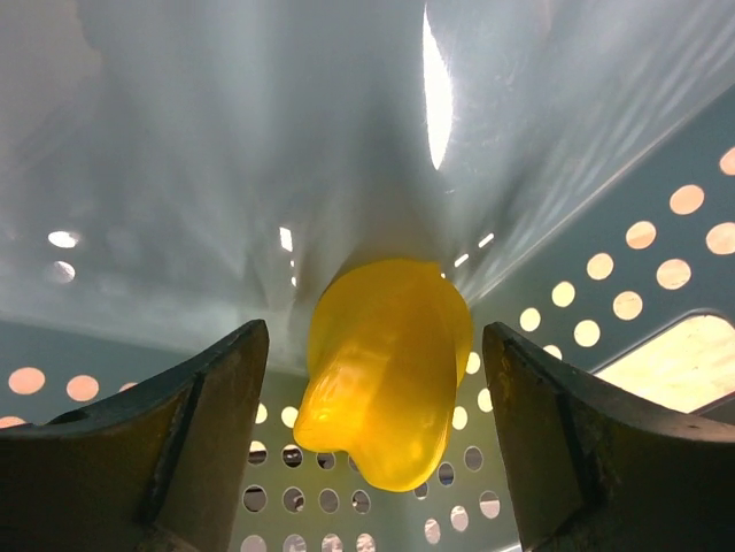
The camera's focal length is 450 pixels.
Guess how far the surface at (x=287, y=17) is from the lens. Tell me briefly.
The z-distance from the camera to the surface at (x=287, y=17) is 91 millimetres.
Guess how far the surface at (x=602, y=429) is from the lens. Tell me briefly.
The z-distance from the camera to the surface at (x=602, y=429) is 71 millimetres.
Guess how far the surface at (x=393, y=37) is from the lens. Tell me briefly.
The z-distance from the camera to the surface at (x=393, y=37) is 97 millimetres.
